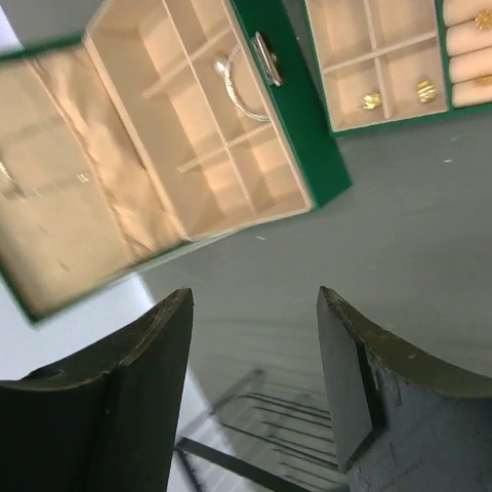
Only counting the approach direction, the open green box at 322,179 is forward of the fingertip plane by six inches.
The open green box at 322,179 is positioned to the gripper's right.
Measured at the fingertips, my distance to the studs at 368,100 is eight inches.
